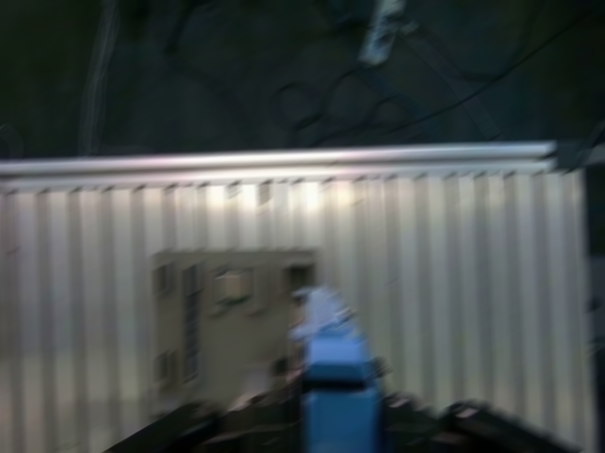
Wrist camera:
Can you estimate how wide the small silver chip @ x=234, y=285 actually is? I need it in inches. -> The small silver chip @ x=234, y=285: about 1.3 inches.
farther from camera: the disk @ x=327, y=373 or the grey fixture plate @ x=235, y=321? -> The grey fixture plate is the farther one.
